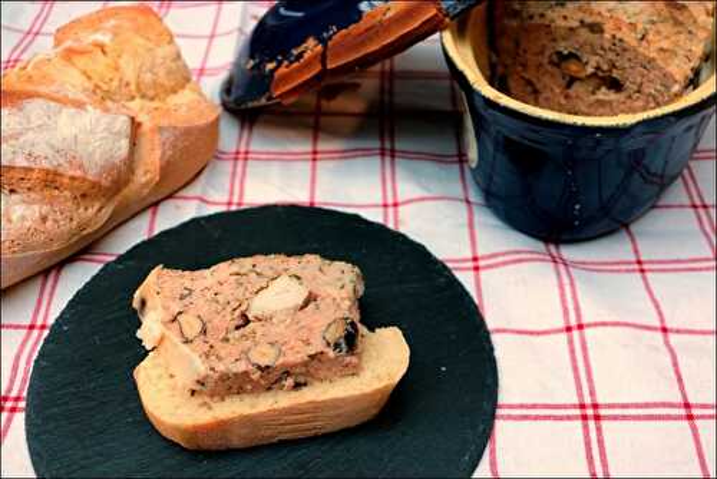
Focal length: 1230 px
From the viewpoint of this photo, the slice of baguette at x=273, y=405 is 0.52m away.
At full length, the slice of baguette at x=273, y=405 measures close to 0.11m.
